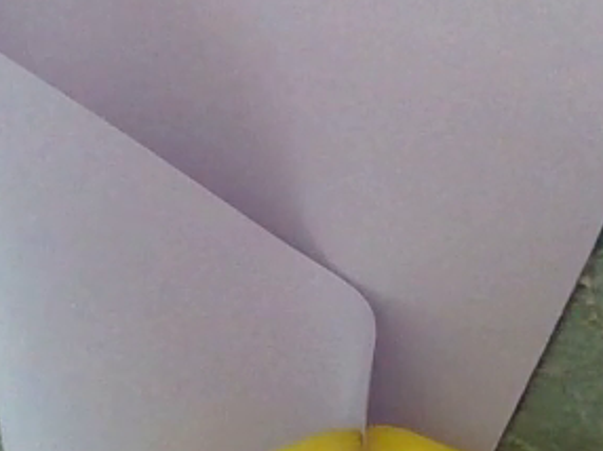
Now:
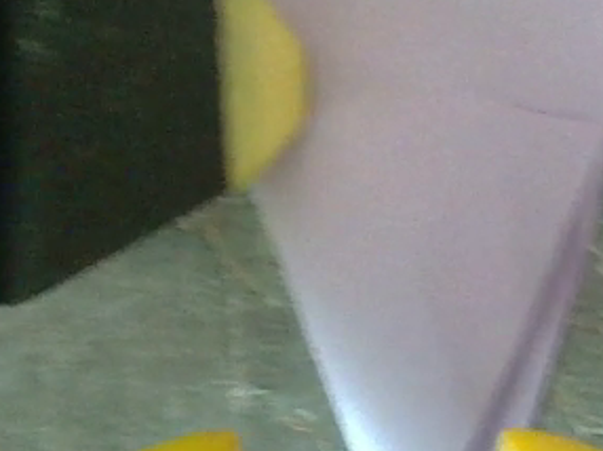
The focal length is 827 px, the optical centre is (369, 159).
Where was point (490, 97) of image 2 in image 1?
[379, 221]
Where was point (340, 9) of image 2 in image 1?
[198, 64]
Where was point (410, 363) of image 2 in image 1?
out of view
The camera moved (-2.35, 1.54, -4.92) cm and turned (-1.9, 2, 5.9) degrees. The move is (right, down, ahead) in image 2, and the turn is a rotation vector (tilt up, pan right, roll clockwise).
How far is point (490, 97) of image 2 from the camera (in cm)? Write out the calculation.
Same point in image 1: (379, 221)
Lens distortion: small
With the camera's turn undone = (379, 221) rotated by (1.9, -2, -5.9) degrees = (355, 194)
Disparity in x = 355 - 490 = -135 px
Pixels from centre = 355 - 369 = -14 px
Depth = (focal length × move right - pixels from centre × move ahead) / disparity = (827 × (-2.35) - (-14) × (-4.92)) / (-135) = (-1943.45 - 68.88) / (-135) = -2012.33 / (-135) = 14.9 cm
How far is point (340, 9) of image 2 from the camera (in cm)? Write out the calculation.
Same point in image 1: (198, 64)
Lens distortion: small
With the camera's turn undone = (198, 64) rotated by (1.9, -2, -5.9) degrees = (157, 55)
Disparity in x = 157 - 340 = -183 px
Pixels from centre = 157 - 369 = -212 px
Depth = (focal length × move right - pixels from centre × move ahead) / disparity = (827 × (-2.35) - (-212) × (-4.92)) / (-183) = (-1943.45 - 1043.04) / (-183) = -2986.49 / (-183) = 16.3 cm
